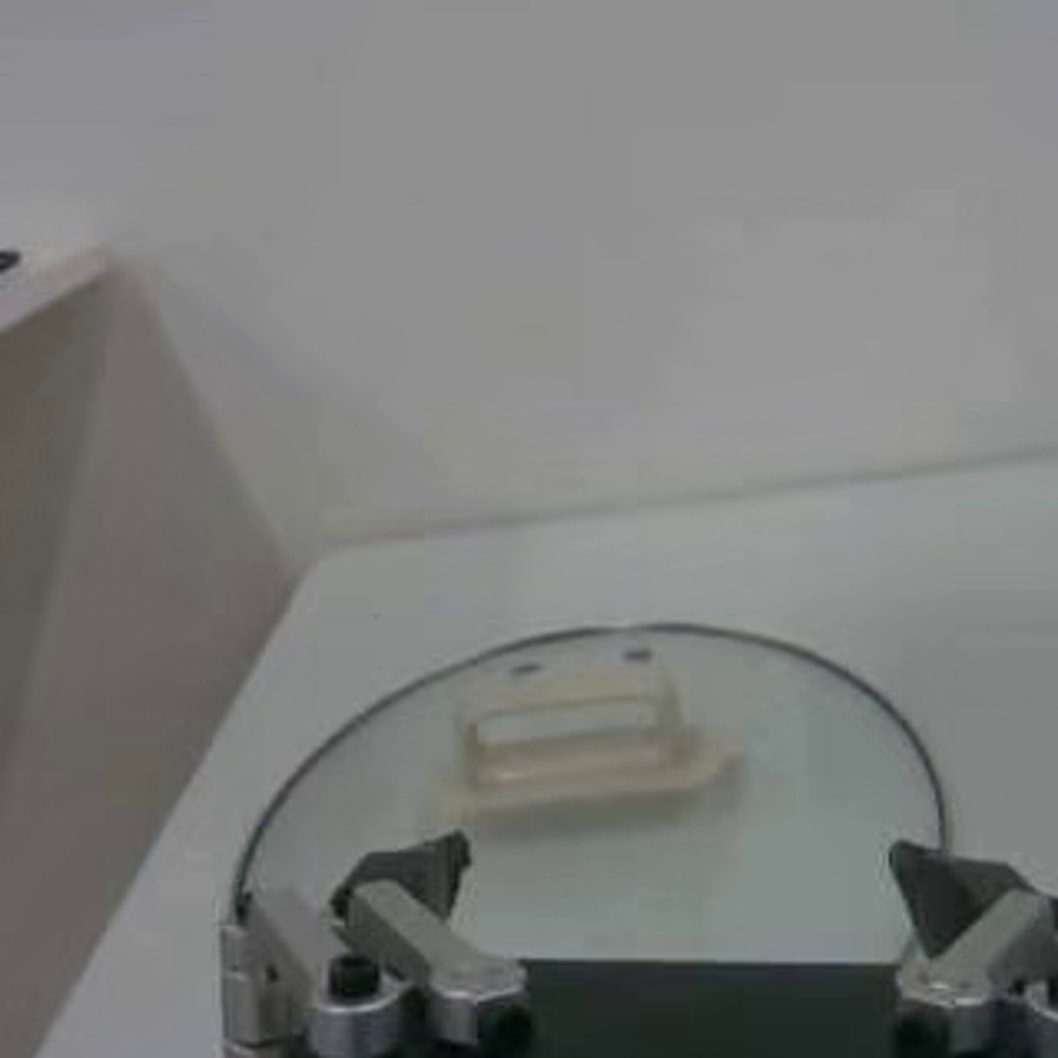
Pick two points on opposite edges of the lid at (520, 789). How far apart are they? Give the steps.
Real size ~ 28.0 cm
Edges: (288, 786), (941, 796)
Apparent size = sqrt((941 - 288)**2 + (796 - 786)**2) = 653 px
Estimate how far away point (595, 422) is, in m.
0.658
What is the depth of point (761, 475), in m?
0.668
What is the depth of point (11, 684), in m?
0.755
